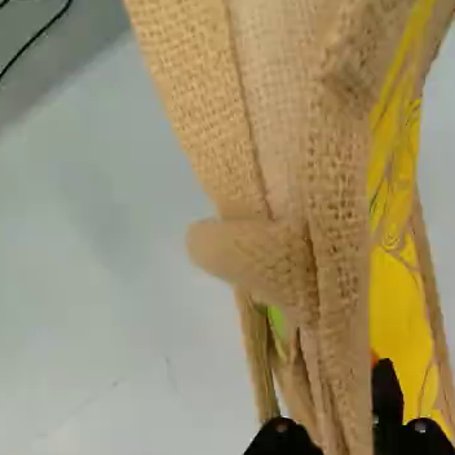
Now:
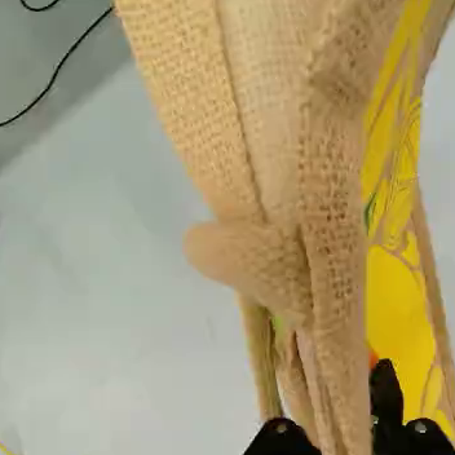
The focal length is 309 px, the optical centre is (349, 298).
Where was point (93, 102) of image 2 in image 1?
[35, 117]
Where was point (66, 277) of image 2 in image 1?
[1, 312]
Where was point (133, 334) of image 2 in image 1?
[79, 376]
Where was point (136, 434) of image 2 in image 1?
out of view
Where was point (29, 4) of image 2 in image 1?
out of view
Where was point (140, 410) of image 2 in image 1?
out of view
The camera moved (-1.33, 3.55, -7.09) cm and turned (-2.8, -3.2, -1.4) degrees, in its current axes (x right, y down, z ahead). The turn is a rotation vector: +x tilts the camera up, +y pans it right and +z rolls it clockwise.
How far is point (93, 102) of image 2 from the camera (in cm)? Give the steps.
Match in image 1: (35, 117)
Lens distortion: too large to triangulate
Depth ≈ 73.7 cm
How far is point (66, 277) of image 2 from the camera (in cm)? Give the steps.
Match in image 1: (1, 312)
Lens distortion: too large to triangulate
Depth ≈ 80.3 cm
